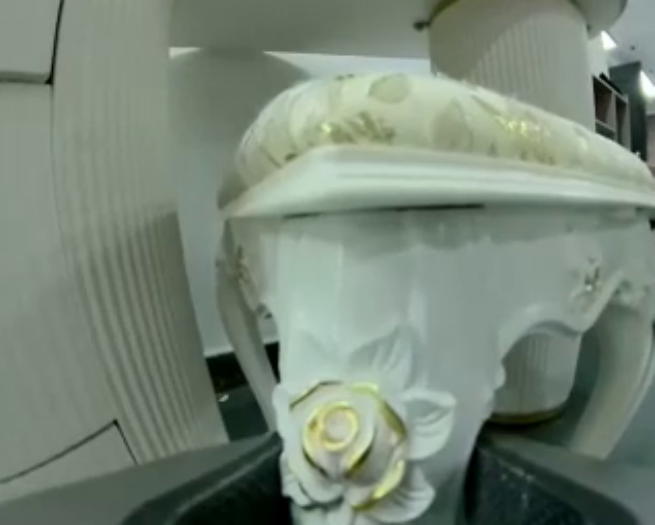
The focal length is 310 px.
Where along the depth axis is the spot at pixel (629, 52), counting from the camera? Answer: About 265.7 cm from the camera.
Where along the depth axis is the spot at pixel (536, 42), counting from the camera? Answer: About 33.0 cm from the camera.
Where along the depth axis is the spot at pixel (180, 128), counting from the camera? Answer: About 59.3 cm from the camera.
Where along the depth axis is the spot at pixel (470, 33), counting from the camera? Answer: About 37.9 cm from the camera.
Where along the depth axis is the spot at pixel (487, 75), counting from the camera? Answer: About 37.5 cm from the camera.
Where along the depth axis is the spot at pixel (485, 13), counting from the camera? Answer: About 35.5 cm from the camera.
